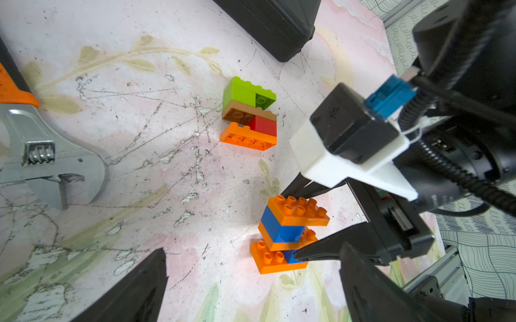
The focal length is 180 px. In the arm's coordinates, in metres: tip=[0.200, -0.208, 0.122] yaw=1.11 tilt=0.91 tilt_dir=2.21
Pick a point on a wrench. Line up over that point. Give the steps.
Wrench: pixel (42, 156)
Where the gripper would land: (199, 239)
Error right in the image: about -0.123 m
Error up in the image: about 0.059 m
Image right, in the arm's axes = (cos(yaw), sin(yaw)) = (cos(1.11), sin(1.11)) = (0.445, 0.896)
Image up, in the arm's axes = (-sin(yaw), cos(yaw)) = (-0.896, 0.445)
Move = error right * image right + error up * image up = -0.123 * (0.445, 0.896) + 0.059 * (-0.896, 0.445) = (-0.108, -0.084) m
New position = tip + move = (0.200, -0.208) + (-0.108, -0.084) = (0.092, -0.292) m
Distance to move = sqrt((-0.108)^2 + (-0.084)^2) = 0.137 m
Lined up already (within 0.02 m)? 0.137 >= 0.02, so no
